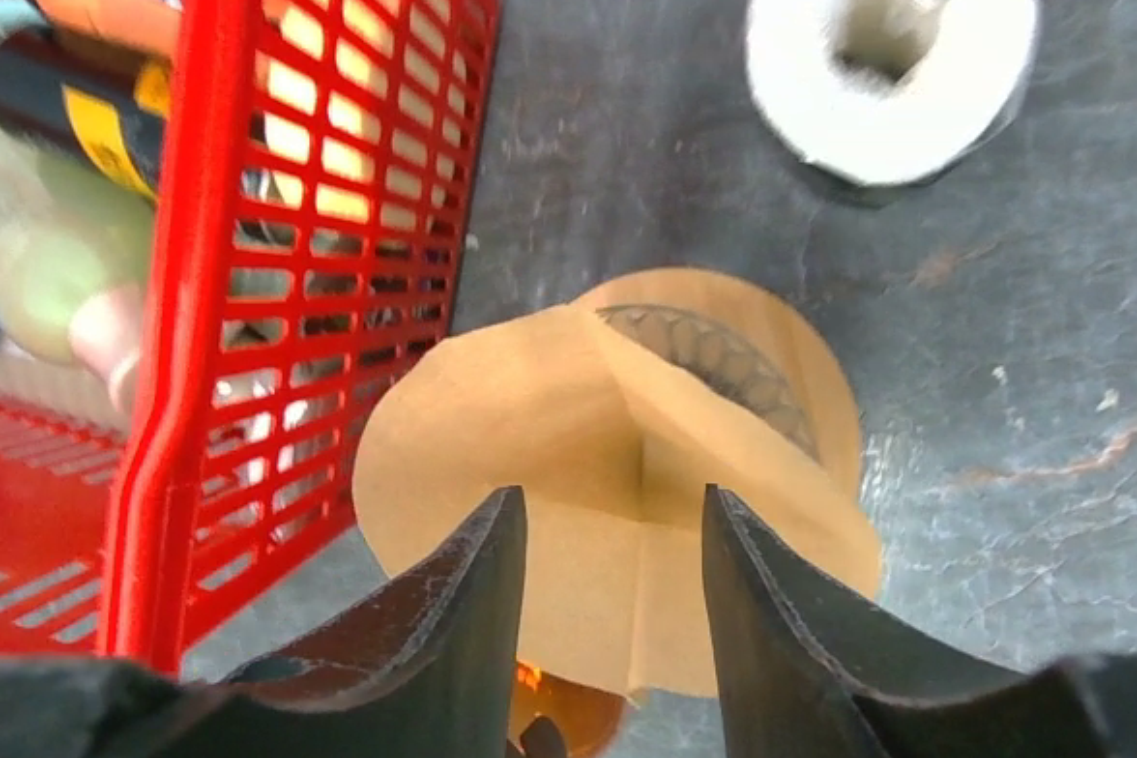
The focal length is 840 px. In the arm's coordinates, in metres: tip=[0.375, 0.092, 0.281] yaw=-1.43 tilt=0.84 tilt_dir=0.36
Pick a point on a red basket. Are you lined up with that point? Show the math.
Red basket: at (20, 530)
Spot straight below the gripper: (747, 402)
Gap right in the image ≈ -0.270 m
Gap up in the image ≈ -0.043 m
Image right, in the arm's axes = (cos(yaw), sin(yaw)) = (cos(-1.43), sin(-1.43)) = (0.140, -0.990)
Image up, in the arm's axes = (-sin(yaw), cos(yaw)) = (0.990, 0.140)
Move = gap right × image right + gap up × image up = -0.270 × (0.140, -0.990) + (-0.043) × (0.990, 0.140) = (-0.080, 0.261) m
Target = tip + move = (0.375, 0.092) + (-0.080, 0.261) = (0.295, 0.353) m
Length of the move = √((-0.080)² + 0.261²) = 0.273 m
Lined up (within 0.02 m)? 0.273 ≥ 0.02, so no
